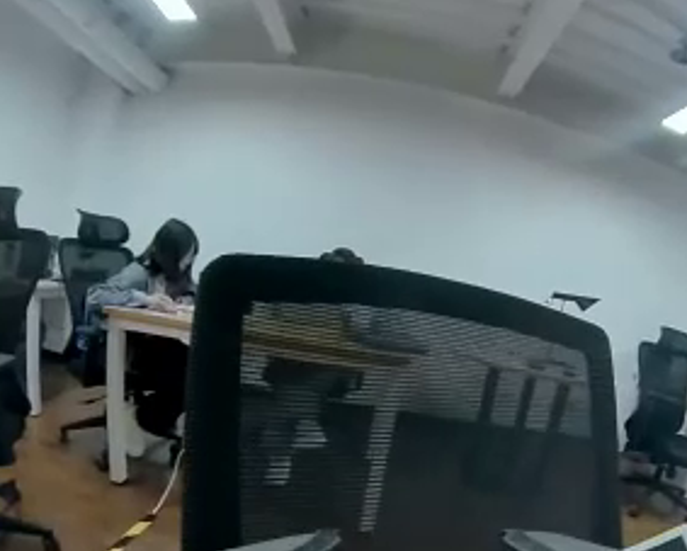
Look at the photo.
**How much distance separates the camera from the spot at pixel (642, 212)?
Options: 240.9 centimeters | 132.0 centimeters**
240.9 centimeters

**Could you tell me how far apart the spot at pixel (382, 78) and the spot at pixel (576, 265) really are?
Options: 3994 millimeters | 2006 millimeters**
2006 millimeters

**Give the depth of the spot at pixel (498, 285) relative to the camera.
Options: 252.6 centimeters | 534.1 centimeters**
252.6 centimeters

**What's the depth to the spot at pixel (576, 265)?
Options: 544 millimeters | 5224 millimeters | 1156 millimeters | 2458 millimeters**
2458 millimeters

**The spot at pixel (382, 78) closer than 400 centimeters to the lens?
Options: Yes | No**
Yes

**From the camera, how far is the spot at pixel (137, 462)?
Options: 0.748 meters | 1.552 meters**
1.552 meters

